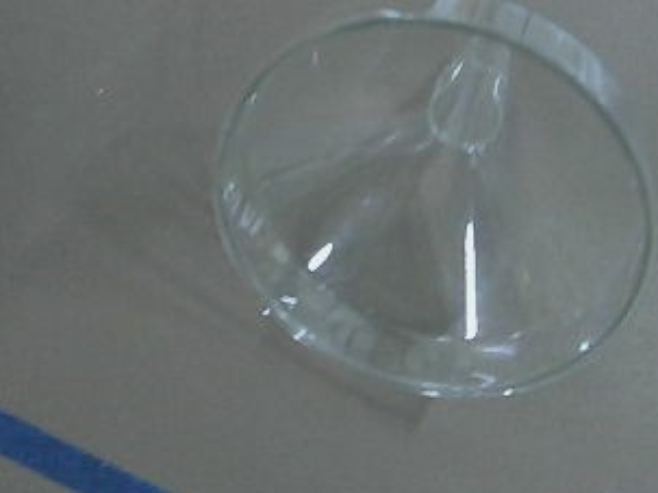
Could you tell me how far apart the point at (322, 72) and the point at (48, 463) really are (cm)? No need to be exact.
14
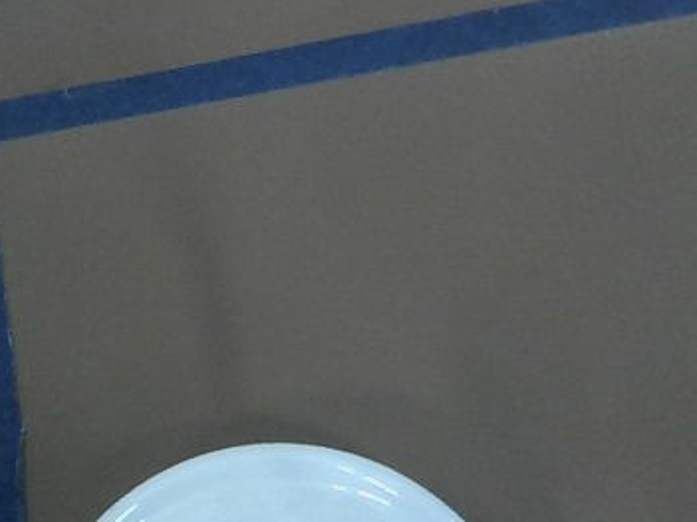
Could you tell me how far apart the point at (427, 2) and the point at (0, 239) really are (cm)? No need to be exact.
11
